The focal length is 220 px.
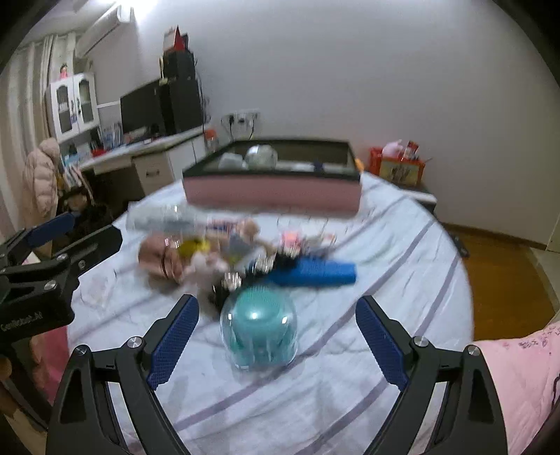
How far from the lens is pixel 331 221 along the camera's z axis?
272mm

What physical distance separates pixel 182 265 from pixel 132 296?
0.233 feet

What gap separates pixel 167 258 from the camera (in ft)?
0.60

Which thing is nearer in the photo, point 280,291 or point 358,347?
point 358,347

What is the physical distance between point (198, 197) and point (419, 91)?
56.40 inches

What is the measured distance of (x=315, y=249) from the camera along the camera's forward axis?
0.21 m

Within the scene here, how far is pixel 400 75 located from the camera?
0.86 meters

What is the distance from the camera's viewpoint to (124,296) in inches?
7.16

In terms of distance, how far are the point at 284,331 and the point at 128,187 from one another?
2458mm

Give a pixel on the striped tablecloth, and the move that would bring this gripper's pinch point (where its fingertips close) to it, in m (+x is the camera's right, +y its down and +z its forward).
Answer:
(403, 245), offset (0.148, -0.030, 0.092)

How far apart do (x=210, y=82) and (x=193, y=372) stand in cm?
161.2

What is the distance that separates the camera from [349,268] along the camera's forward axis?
190 millimetres

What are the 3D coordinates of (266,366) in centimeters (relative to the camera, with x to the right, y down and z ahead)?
(-0.7, 8.7, 13.1)

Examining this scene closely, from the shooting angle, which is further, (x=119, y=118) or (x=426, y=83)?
(x=119, y=118)

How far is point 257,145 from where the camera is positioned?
0.48 meters

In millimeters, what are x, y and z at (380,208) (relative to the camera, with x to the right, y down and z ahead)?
(155, -46, 290)

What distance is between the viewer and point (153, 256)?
0.19m

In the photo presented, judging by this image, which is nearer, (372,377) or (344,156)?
(372,377)
